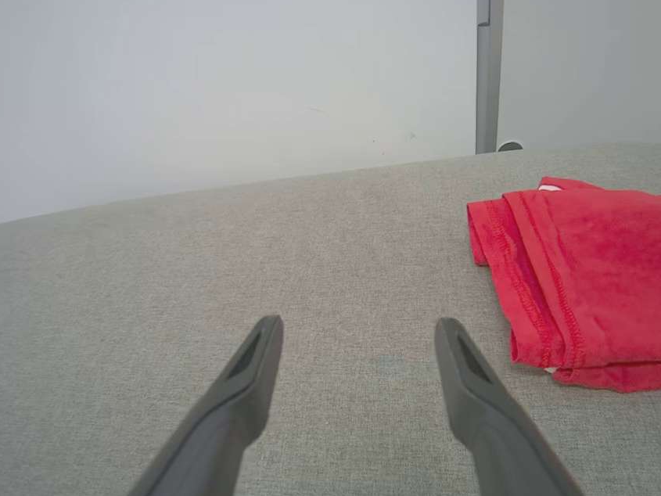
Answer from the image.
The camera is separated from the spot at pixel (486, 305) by 26.2 cm.
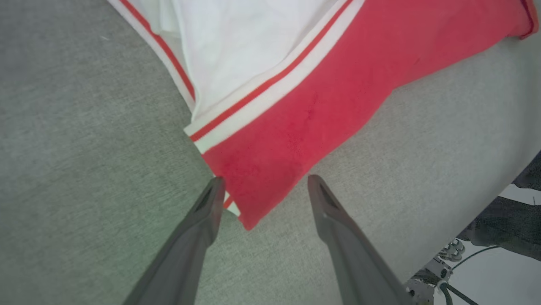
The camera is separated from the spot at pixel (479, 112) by 20.4 cm.
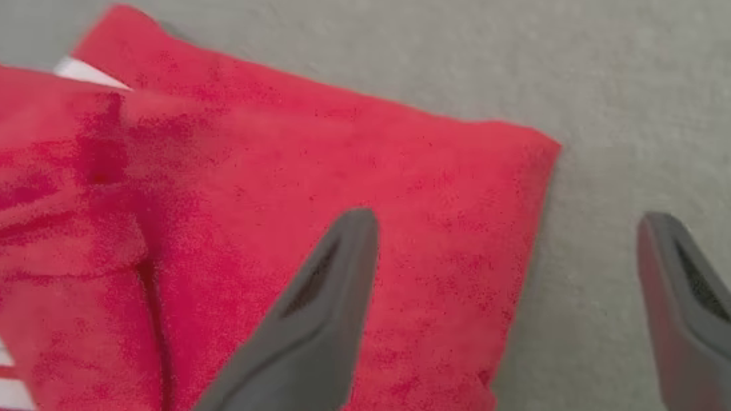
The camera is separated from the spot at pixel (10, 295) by 20.8 cm.
